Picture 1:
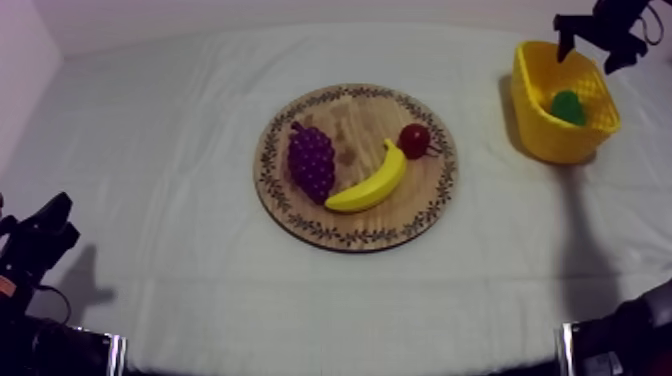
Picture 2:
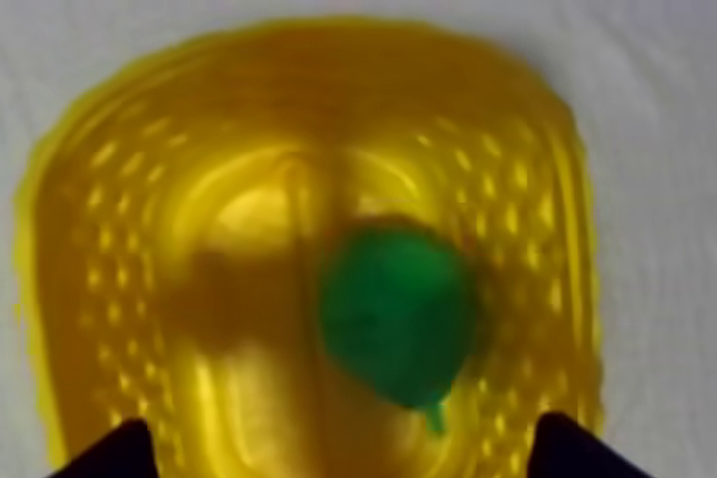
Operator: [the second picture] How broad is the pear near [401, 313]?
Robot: I'd put it at 7.4cm.
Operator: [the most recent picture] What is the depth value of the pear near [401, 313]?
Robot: 25.6cm from the camera.
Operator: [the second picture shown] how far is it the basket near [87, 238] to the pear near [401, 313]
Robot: It comes to 12.8cm.
